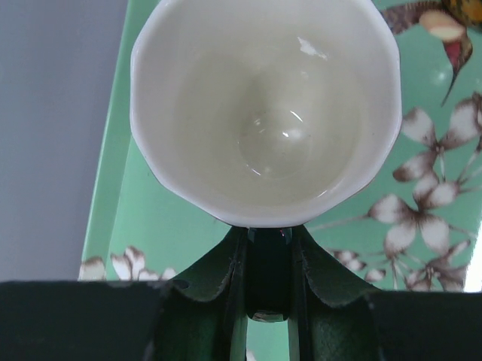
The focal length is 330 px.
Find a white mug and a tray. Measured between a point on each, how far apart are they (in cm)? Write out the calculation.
White mug: pixel (265, 114), depth ≈ 14.4 cm
Tray: pixel (418, 235), depth ≈ 19.3 cm
Gap across the image ≈ 10.9 cm
Depth gap = 19.3 - 14.4 = 4.9 cm
Straight-line distance = √(gap across the image² + depth gap²) = √(10.9² + 4.9²) = 12.0 cm
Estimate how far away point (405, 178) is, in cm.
19.4
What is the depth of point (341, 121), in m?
0.123
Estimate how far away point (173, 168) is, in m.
0.108
